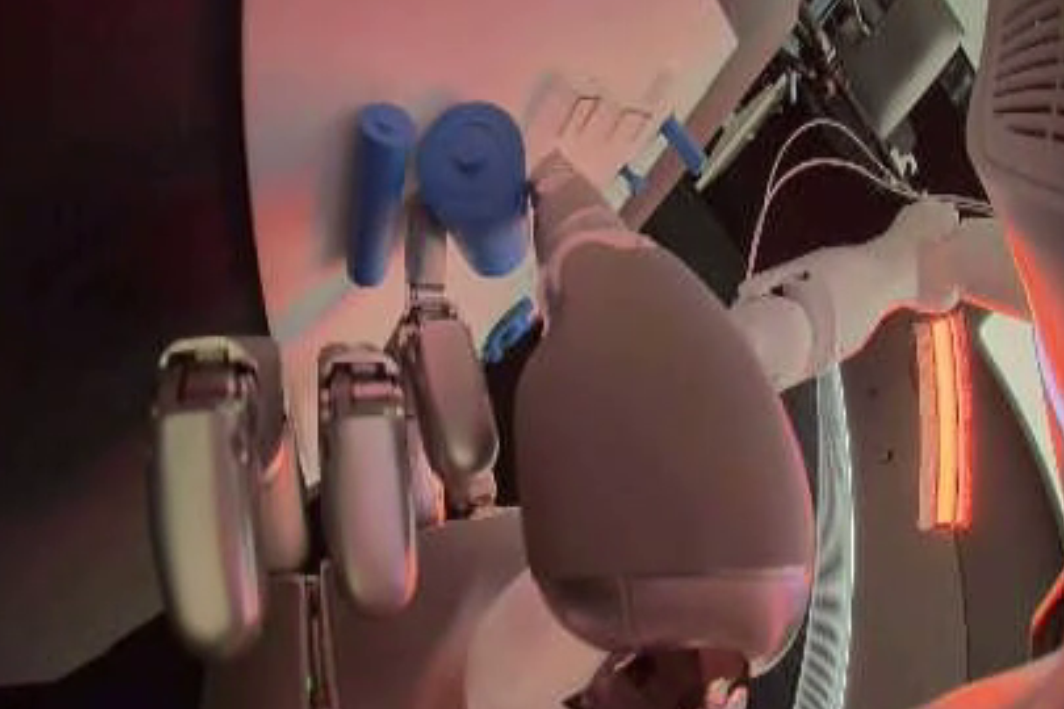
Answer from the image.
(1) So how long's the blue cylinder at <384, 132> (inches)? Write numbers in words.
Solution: two inches
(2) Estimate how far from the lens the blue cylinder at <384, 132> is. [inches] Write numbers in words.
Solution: three inches
